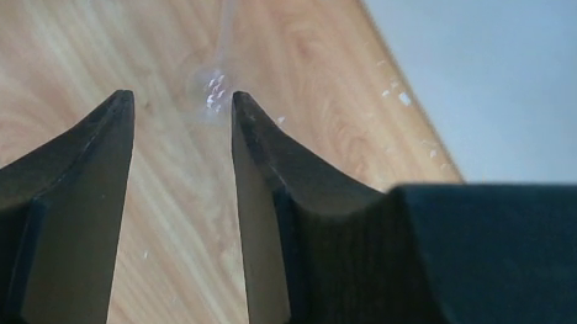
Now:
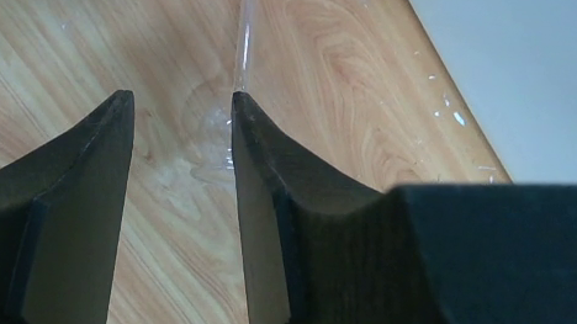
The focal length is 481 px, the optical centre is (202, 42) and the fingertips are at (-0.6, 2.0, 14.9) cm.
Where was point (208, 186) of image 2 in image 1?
[193, 131]
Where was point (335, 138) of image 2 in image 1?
[298, 105]
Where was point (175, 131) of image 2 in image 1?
[169, 87]
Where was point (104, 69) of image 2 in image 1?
[118, 34]
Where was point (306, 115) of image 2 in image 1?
[274, 85]
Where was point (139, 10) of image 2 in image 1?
out of view
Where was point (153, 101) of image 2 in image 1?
[154, 62]
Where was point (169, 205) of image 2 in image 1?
[161, 145]
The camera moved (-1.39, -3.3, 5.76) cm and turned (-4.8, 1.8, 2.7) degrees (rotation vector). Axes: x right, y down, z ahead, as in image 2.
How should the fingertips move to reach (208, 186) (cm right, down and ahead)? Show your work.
In image 1: (193, 131)
Lens distortion: small
Corrected for the turn = (193, 131) rotated by (4.8, -1.8, -2.7) degrees = (181, 91)
Parallax in y = 91 - 186 = -95 px
Pixels from centre = 91 - 42 = 49 px
Depth = (focal length × move down - pixels from centre × move ahead) / parallax = (481 × (-3.3) - 49 × 5.76) / (-95) = (-1587.3 - 282.24) / (-95) = -1869.54 / (-95) = 19.7 cm
Right of the camera = (x - centre x) × depth / focal length = (208 - 202) × 19.7 / 481 = 0.2 cm
Down from the camera = (y - centre y) × depth / focal length = (186 - 42) × 19.7 / 481 = 5.9 cm
Offset = (right, down, depth) - fingertips = (0.2, 5.9, 19.7) - (-0.6, 2.0, 14.9) = (0.8, 3.9, 4.8) cm
Between the fingers? no
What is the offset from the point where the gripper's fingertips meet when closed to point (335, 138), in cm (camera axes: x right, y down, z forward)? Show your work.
In image 1: (298, 105)
Lens distortion: small
Corrected for the turn = (298, 105) rotated by (4.8, -1.8, -2.7) degrees = (284, 60)
Parallax in y = 60 - 138 = -78 px
Pixels from centre = 60 - 42 = 18 px
Depth = (focal length × move down - pixels from centre × move ahead) / parallax = (481 × (-3.3) - 18 × 5.76) / (-78) = (-1587.3 - 103.68) / (-78) = -1690.98 / (-78) = 21.7 cm
Right of the camera = (x - centre x) × depth / focal length = (335 - 202) × 21.7 / 481 = 6.0 cm
Down from the camera = (y - centre y) × depth / focal length = (138 - 42) × 21.7 / 481 = 4.3 cm
Offset = (right, down, depth) - fingertips = (6.0, 4.3, 21.7) - (-0.6, 2.0, 14.9) = (6.6, 2.3, 6.8) cm
Between the fingers? no
